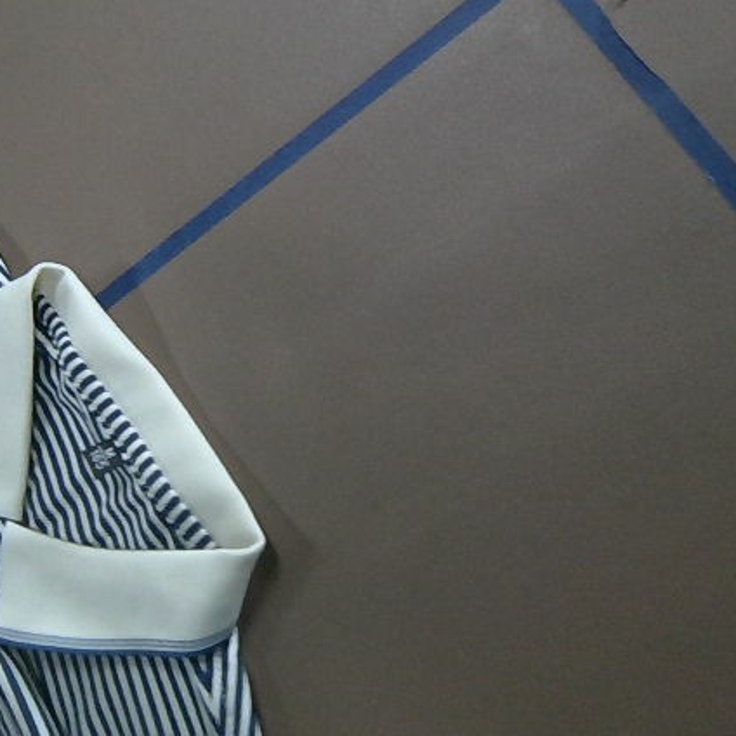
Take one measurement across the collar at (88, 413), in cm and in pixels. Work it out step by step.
Physical span: about 16.3 cm
Opposite edges: (54, 264), (142, 650)
Apparent span = sqrt((142 - 54)^2 + (650 - 264)^2) = 396 px
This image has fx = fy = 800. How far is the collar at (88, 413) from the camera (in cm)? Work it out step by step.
Distance = focal length * physical span / apparent span = 800 * 16.3 / 396 = 32.9 cm
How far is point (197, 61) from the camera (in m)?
0.368
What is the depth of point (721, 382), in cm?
26.9
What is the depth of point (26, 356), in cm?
34.3
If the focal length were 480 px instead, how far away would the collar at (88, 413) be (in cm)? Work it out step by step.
Distance = focal length * physical span / apparent span = 480 * 16.3 / 396 = 19.8 cm
